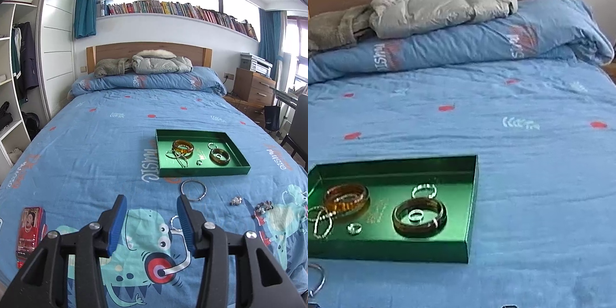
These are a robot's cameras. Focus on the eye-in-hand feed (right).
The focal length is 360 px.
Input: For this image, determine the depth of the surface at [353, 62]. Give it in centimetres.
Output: Close to 142.1 cm.
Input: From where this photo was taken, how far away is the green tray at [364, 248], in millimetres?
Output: It's roughly 409 mm from the lens.
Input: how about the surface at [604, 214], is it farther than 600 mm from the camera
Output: nope
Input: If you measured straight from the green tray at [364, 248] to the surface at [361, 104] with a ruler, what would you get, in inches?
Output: ~28.8 in
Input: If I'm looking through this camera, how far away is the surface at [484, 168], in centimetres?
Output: It's roughly 61.2 cm from the lens.
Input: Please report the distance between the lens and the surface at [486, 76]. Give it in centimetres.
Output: Approximately 120.1 cm.
